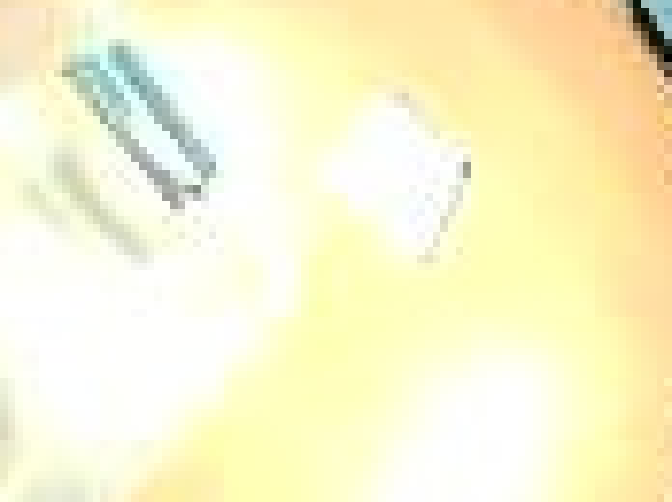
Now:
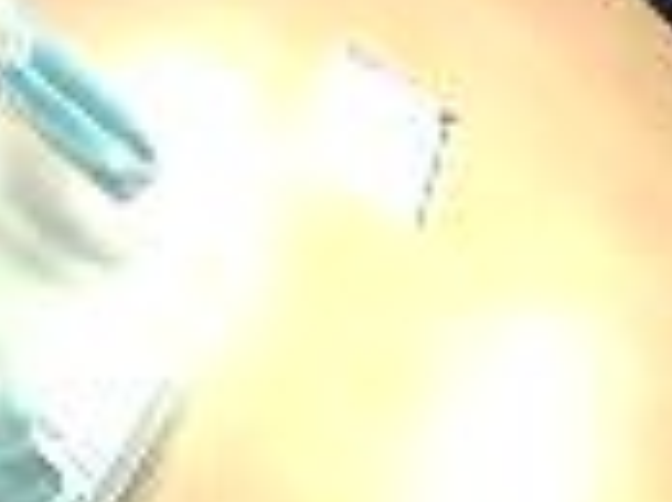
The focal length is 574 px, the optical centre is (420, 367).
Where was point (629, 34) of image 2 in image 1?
[649, 109]
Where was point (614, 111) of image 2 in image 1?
[620, 185]
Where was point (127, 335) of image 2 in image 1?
[144, 323]
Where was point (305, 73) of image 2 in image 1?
[346, 103]
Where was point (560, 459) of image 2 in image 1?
out of view
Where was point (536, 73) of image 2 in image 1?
[556, 138]
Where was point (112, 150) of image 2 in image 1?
[173, 156]
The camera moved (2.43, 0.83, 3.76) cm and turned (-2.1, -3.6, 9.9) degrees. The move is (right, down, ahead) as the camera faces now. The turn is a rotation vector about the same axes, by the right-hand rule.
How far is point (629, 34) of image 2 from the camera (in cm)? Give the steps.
Same point in image 1: (649, 109)
Lens distortion: too large to triangulate
Estimated depth ≈ 91.3 cm
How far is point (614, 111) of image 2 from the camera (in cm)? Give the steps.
Same point in image 1: (620, 185)
Lens distortion: too large to triangulate
Estimated depth ≈ 83.0 cm
